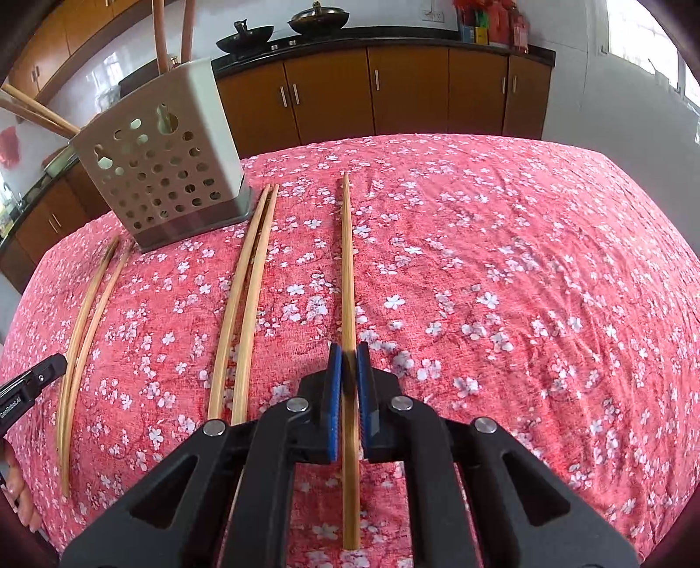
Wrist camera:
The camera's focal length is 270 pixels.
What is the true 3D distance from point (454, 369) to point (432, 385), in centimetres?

1.3 centimetres

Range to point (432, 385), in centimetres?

11.4 centimetres

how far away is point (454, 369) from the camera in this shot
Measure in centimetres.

11.8 centimetres

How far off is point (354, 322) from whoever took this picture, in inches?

5.4 inches

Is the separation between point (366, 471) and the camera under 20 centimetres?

yes

